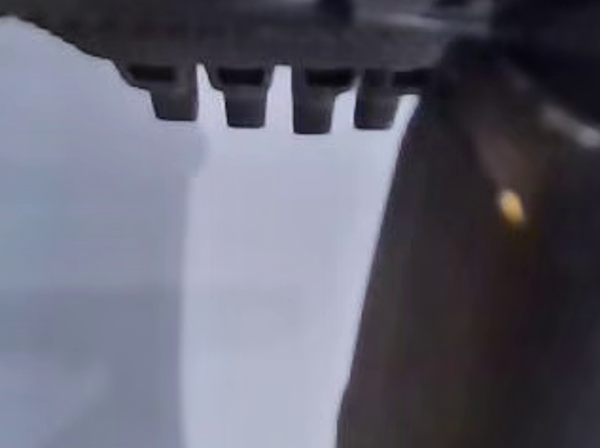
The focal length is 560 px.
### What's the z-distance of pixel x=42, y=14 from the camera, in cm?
~5.8 cm

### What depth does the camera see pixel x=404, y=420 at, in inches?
~2.6 in

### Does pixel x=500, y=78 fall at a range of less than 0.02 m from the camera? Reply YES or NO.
NO

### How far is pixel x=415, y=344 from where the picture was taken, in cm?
~6.4 cm

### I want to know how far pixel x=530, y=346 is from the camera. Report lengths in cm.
~5.3 cm

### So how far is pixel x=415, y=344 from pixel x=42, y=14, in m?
~0.054 m

